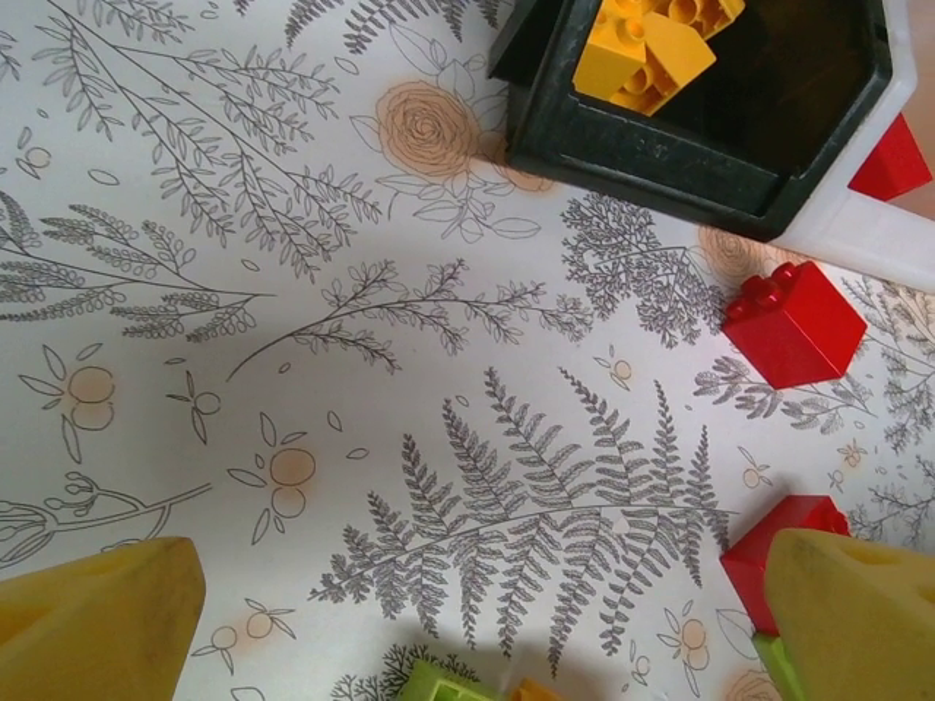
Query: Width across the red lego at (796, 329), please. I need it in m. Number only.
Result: 0.052
